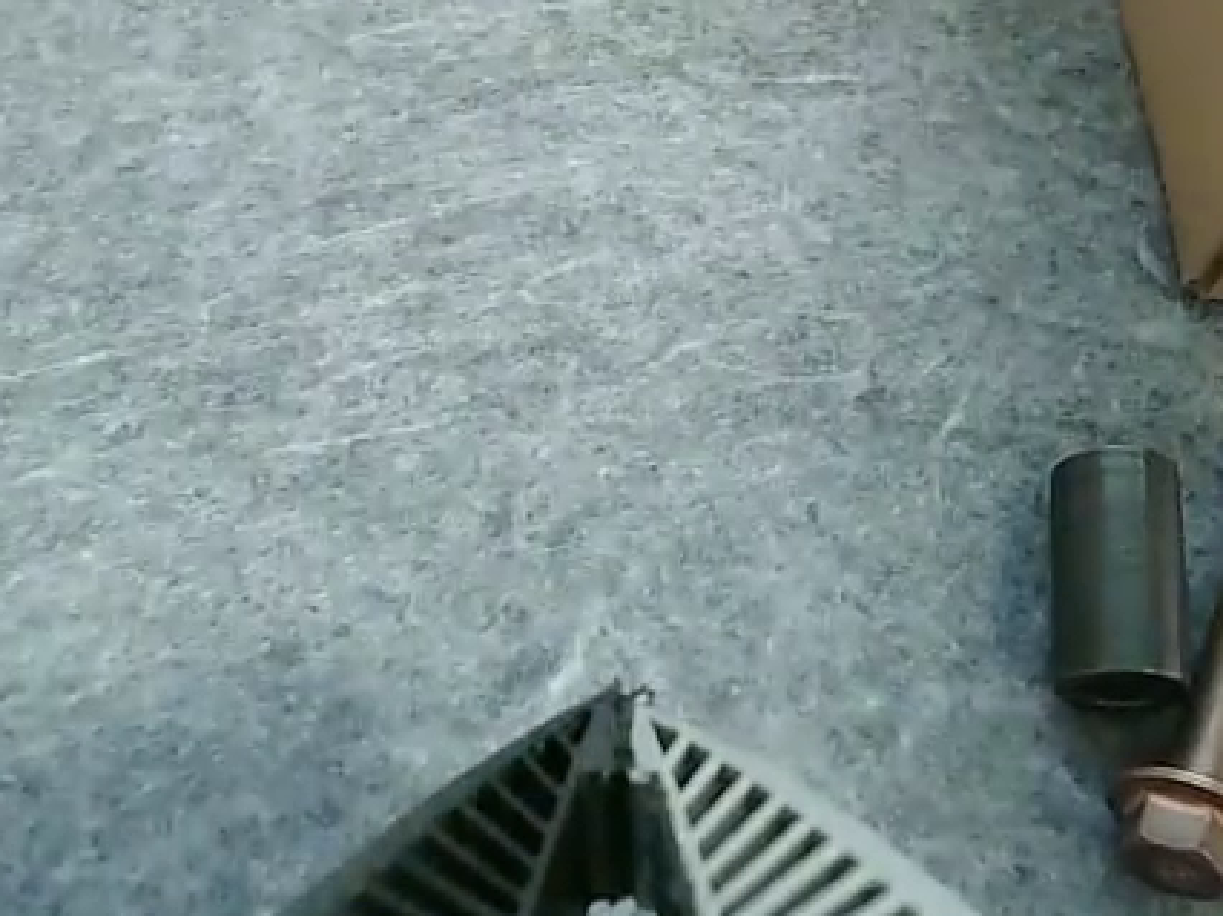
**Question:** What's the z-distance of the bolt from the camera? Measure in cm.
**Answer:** 17.3 cm

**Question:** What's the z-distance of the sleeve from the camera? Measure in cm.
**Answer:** 17.3 cm

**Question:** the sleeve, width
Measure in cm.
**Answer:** 1.7 cm

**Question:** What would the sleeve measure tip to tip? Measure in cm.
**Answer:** 3.6 cm

